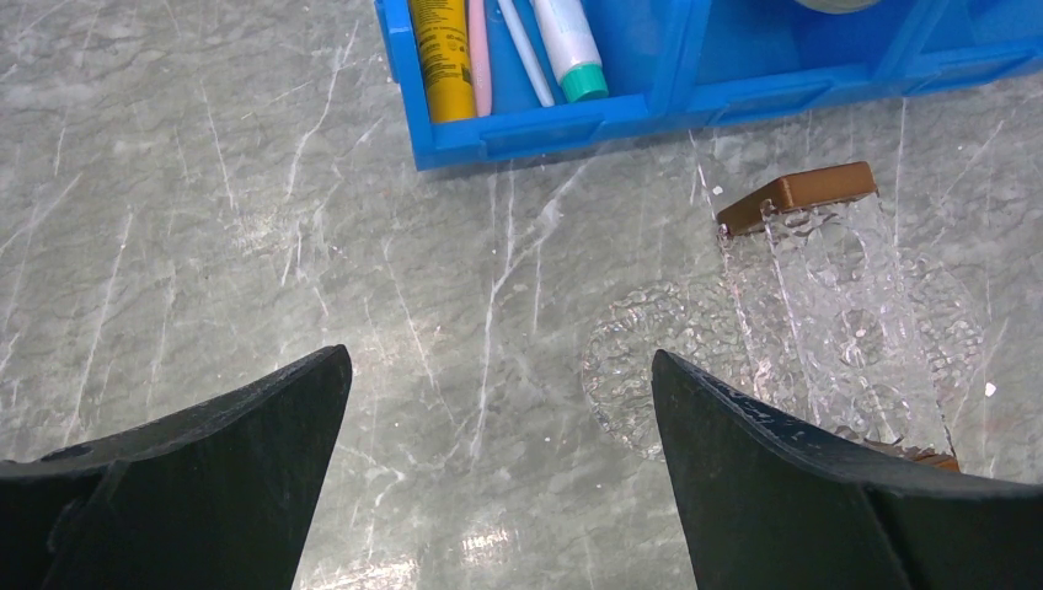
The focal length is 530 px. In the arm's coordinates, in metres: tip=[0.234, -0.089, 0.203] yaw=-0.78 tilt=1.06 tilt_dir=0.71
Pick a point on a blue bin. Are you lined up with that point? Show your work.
Blue bin: at (715, 62)
Spot straight below the gripper: (470, 377)
Offset right in the picture ≈ 0.171 m
Offset up in the picture ≈ 0.228 m
Picture right, in the arm's axes = (cos(yaw), sin(yaw)) = (cos(-0.78), sin(-0.78)) = (0.711, -0.703)
Picture up, in the arm's axes = (-sin(yaw), cos(yaw)) = (0.703, 0.711)
Move = offset right * picture right + offset up * picture up = 0.171 * (0.711, -0.703) + 0.228 * (0.703, 0.711) = (0.282, 0.042) m
New position = tip + move = (0.234, -0.089) + (0.282, 0.042) = (0.516, -0.047) m
Length of the move = sqrt(0.282^2 + 0.042^2) = 0.285 m
Lined up (within 0.02 m)? 0.285 >= 0.02, so no
